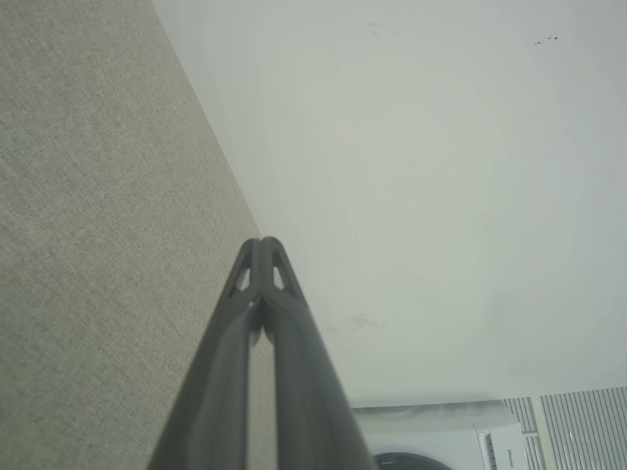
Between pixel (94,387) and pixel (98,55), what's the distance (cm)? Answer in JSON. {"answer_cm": 22.5}
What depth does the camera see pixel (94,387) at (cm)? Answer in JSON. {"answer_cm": 16.3}
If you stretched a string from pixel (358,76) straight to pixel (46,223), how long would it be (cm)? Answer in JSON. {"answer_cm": 53.6}
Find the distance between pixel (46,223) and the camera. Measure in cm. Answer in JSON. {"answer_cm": 14.9}
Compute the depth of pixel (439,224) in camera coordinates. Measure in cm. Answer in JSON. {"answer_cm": 75.4}
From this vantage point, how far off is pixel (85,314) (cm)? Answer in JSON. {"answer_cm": 16.4}
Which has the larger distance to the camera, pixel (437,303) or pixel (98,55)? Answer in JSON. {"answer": "pixel (437,303)"}
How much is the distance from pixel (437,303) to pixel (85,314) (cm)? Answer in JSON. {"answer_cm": 88.8}
